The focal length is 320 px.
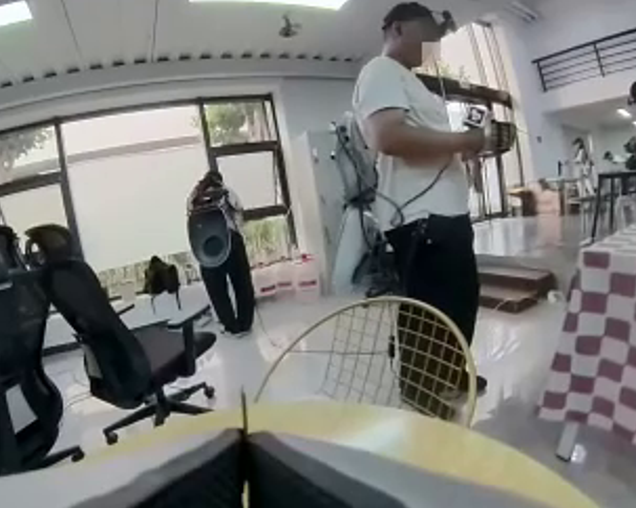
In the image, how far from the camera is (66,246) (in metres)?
0.946

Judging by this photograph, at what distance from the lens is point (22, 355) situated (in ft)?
2.652

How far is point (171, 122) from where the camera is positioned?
3.673m

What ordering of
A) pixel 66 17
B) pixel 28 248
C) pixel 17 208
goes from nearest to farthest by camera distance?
pixel 28 248 < pixel 66 17 < pixel 17 208

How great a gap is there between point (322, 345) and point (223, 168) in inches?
107.07

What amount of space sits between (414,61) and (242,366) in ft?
7.215

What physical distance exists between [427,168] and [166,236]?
345.4cm

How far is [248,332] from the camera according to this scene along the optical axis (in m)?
2.959

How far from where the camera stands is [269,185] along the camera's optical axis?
4.357 meters

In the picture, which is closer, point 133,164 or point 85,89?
point 85,89

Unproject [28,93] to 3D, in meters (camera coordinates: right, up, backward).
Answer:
(-3.097, 1.923, -2.430)

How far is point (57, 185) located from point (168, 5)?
2456mm

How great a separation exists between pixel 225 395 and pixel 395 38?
7.128ft

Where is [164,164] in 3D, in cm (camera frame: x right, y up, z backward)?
(-191.1, 118.4, -367.9)

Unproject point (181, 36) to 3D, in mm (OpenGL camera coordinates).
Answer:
(-1331, 2371, -2844)

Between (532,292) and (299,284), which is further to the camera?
(299,284)

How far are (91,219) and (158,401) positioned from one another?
117.06 inches

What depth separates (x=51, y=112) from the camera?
278.6 cm

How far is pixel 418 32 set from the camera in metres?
1.211

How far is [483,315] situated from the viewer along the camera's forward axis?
2.631 m

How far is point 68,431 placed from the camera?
148.0cm

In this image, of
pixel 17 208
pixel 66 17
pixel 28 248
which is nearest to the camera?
pixel 28 248

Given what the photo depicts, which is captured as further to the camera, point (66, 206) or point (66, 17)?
point (66, 206)
